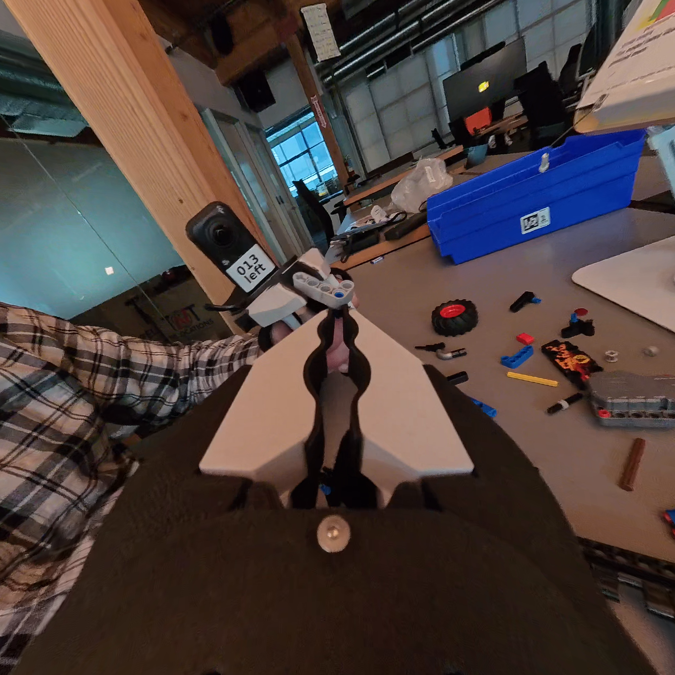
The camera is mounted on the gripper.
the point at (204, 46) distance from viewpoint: 156.5 in
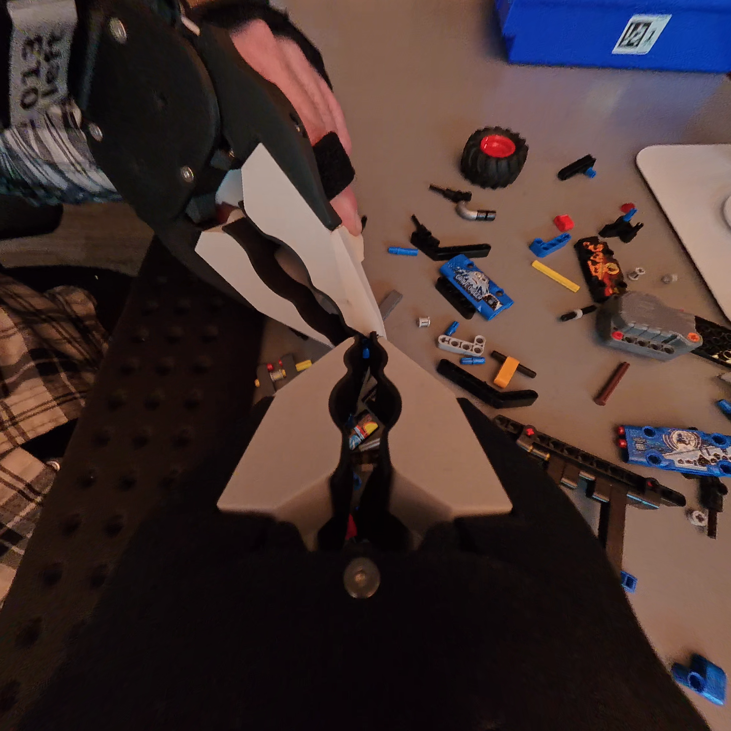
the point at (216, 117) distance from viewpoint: 4.4 in
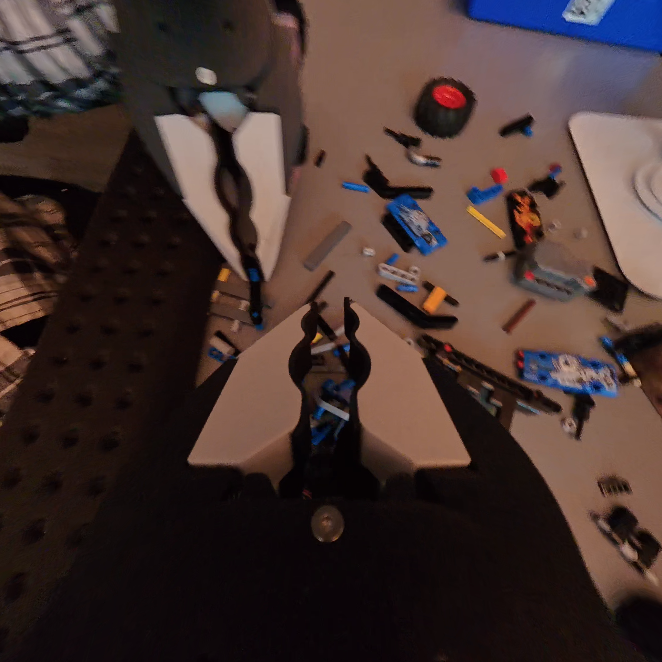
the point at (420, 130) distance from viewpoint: 11.3 in
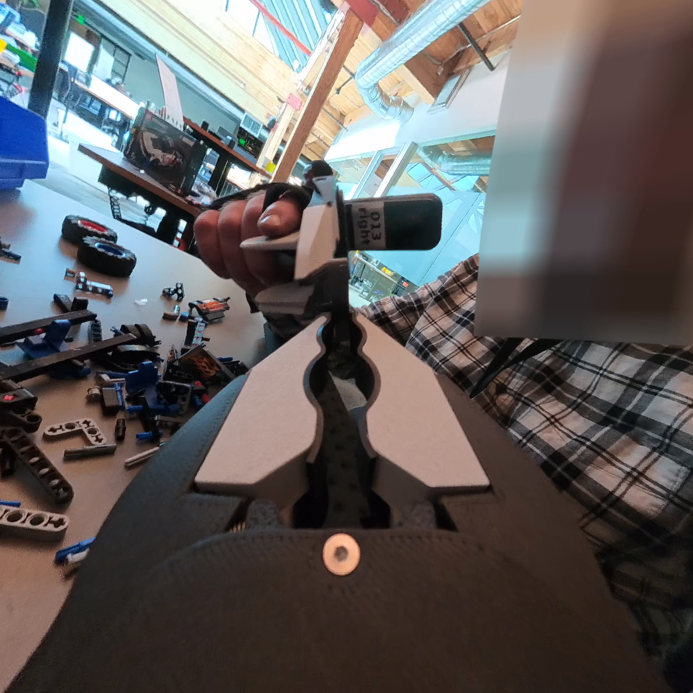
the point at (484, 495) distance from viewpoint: 2.4 in
